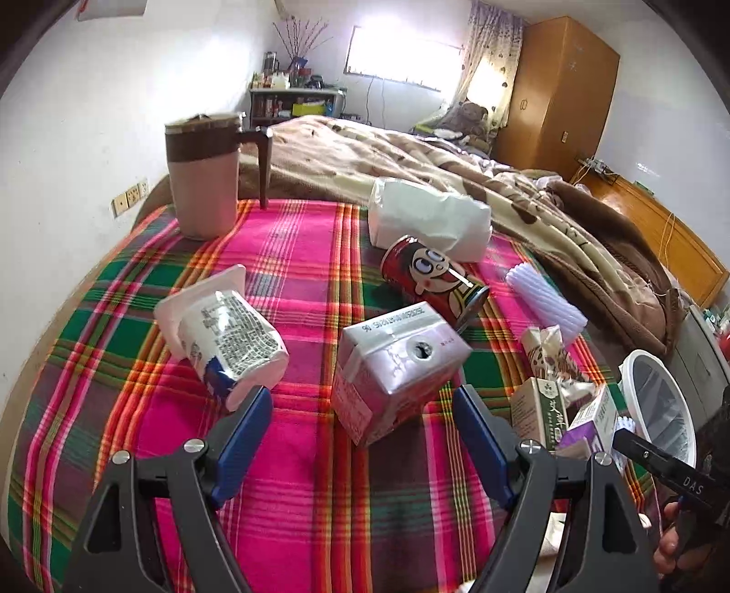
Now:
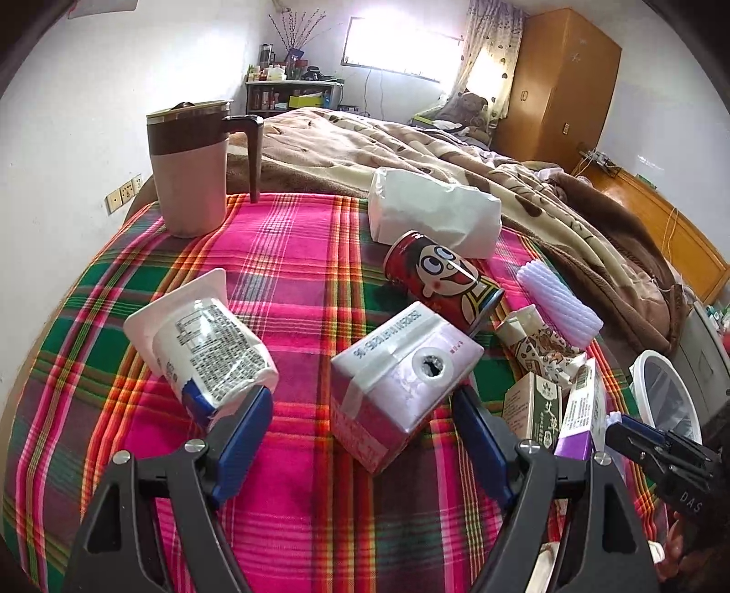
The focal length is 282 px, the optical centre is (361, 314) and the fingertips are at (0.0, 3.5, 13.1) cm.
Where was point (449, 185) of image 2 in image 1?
[443, 195]
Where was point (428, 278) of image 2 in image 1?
[420, 278]
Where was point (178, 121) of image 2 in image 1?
[195, 133]
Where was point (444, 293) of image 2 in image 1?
[434, 291]
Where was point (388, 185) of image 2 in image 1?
[386, 195]
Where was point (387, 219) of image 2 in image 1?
[385, 226]
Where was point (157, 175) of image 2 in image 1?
[174, 181]
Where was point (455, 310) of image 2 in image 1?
[443, 305]
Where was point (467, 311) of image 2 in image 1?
[454, 306]
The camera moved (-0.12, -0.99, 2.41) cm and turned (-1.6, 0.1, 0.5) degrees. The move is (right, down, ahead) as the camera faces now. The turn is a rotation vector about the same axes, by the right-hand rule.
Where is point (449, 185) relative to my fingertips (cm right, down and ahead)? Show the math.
Same point in image 1: (443, 195)
Lens distortion: too large to triangulate
Estimated depth ~ 26.0 cm
Right of the camera ~ 9.1 cm
Down from the camera ~ -13.4 cm
From the fingertips = (right, down, depth) - fingertips = (9.1, -13.4, 26.0) - (0.0, 3.5, 13.1) = (9.1, -16.9, 12.9) cm
Would the fingertips close on that exact spot? no
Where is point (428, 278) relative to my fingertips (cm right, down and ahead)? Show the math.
Same point in image 1: (420, 278)
Lens distortion: small
Without the rotation = (420, 278) rotated by (1.6, -0.1, -0.5) degrees = (419, 269)
Parallax in x = 419 - 428 = -9 px, too small to triangulate
Estimated depth ~ 18.8 cm
Right of the camera ~ 4.6 cm
Down from the camera ~ -2.5 cm
From the fingertips = (right, down, depth) - fingertips = (4.6, -2.5, 18.8) - (0.0, 3.5, 13.1) = (4.6, -6.0, 5.7) cm
Would the fingertips close on that exact spot? no
